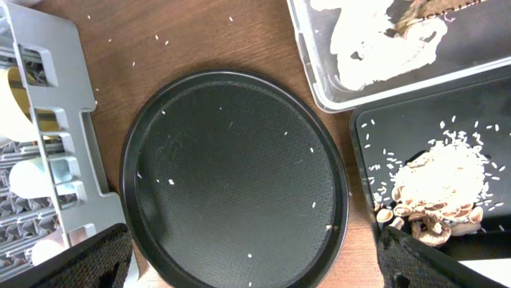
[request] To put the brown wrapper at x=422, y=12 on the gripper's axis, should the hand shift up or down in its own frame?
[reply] up
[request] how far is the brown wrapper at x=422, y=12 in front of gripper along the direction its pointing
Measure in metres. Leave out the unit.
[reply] 0.232
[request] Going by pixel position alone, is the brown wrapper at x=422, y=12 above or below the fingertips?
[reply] above
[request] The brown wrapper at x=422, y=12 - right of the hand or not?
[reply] yes
